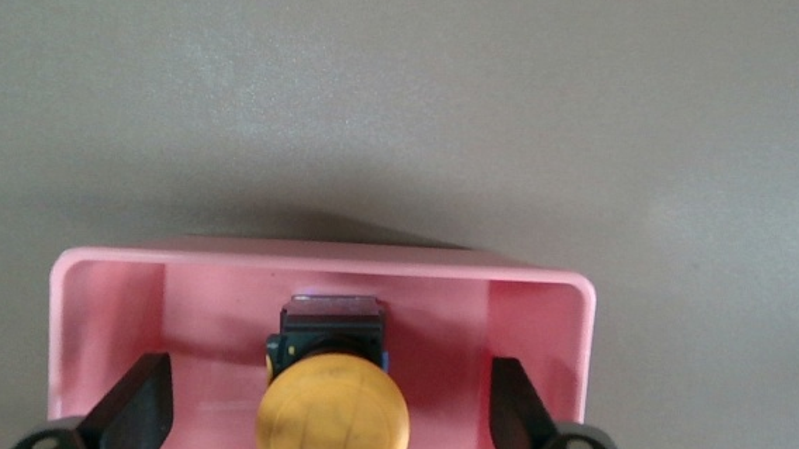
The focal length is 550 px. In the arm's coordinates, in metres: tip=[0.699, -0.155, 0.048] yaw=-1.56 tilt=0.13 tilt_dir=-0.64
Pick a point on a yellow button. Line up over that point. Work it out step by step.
Yellow button: at (332, 420)
Spot straight below the gripper: (336, 370)
Gap right in the image ≈ -0.002 m
Gap up in the image ≈ 0.000 m
Image right, in the arm's axes = (cos(yaw), sin(yaw)) = (cos(-1.56), sin(-1.56)) = (0.011, -1.000)
Image up, in the arm's axes = (-sin(yaw), cos(yaw)) = (1.000, 0.011)
Move = gap right · image right + gap up · image up = -0.002 · (0.011, -1.000) + 0.000 · (1.000, 0.011) = (0.000, 0.002) m
Goal = tip + move = (0.699, -0.155) + (0.000, 0.002) = (0.699, -0.153) m
Distance to move = √(0.000² + 0.002²) = 0.002 m
Lined up before moving (within 0.02 m)? 0.002 < 0.02, so yes
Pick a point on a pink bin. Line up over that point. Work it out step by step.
Pink bin: at (194, 297)
Spot straight below the gripper: (336, 370)
Gap right in the image ≈ -0.053 m
Gap up in the image ≈ 0.012 m
Image right, in the arm's axes = (cos(yaw), sin(yaw)) = (cos(-1.56), sin(-1.56)) = (0.011, -1.000)
Image up, in the arm's axes = (-sin(yaw), cos(yaw)) = (1.000, 0.011)
Move = gap right · image right + gap up · image up = -0.053 · (0.011, -1.000) + 0.012 · (1.000, 0.011) = (0.011, 0.053) m
Goal = tip + move = (0.699, -0.155) + (0.011, 0.053) = (0.710, -0.102) m
Distance to move = √(0.011² + 0.053²) = 0.054 m
Lined up before moving (within 0.02 m)? 0.054 ≥ 0.02, so no
